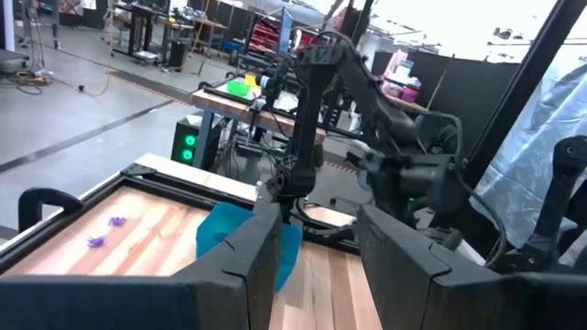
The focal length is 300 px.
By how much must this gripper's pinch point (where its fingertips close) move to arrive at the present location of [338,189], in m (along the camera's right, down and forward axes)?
(0.424, 0.199, 2.863)

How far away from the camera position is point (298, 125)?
2.122 ft

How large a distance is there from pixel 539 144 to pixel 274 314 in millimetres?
2552

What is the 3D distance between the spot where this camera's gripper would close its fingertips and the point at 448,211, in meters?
0.35

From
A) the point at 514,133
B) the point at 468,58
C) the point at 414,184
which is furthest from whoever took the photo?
the point at 468,58

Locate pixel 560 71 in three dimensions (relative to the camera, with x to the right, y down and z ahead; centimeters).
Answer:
(198.8, -71.5, 220.1)

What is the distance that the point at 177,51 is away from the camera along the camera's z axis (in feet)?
17.00

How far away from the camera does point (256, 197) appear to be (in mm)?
795

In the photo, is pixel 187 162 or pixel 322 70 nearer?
pixel 322 70

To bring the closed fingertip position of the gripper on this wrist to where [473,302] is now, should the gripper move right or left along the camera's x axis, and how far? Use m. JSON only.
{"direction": "right", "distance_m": 0.019}

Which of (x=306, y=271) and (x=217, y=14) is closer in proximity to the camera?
(x=306, y=271)

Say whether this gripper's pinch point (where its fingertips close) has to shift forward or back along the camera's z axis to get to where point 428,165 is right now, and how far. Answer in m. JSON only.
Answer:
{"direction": "forward", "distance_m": 0.304}

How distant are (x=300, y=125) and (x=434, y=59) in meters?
4.08

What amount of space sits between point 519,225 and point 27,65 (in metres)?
5.11

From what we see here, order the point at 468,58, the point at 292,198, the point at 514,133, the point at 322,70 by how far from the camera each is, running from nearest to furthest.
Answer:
the point at 322,70, the point at 292,198, the point at 514,133, the point at 468,58

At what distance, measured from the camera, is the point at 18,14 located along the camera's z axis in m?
3.47

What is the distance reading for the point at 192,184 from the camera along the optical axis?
0.74 metres

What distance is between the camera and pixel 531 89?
0.55 meters

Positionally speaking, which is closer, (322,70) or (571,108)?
(322,70)

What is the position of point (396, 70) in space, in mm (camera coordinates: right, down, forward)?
(1380, -1326, 4031)

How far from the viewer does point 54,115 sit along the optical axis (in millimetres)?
2690

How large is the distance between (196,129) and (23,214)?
5.395 feet

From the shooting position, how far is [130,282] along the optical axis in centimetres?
3.6

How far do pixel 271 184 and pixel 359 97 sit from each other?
11.10 inches

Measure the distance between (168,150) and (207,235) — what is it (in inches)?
98.38

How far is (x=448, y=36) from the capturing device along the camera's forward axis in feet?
14.13

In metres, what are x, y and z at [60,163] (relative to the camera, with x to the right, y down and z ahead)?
(-1.673, -0.027, 2.099)
